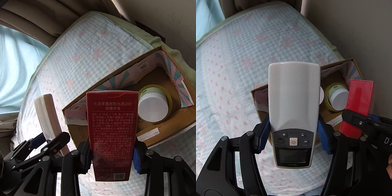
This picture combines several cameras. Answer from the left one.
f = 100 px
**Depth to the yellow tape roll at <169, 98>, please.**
7.9 inches.

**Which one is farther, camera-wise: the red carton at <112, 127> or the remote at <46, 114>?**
The remote.

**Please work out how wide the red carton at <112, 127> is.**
1.6 inches.

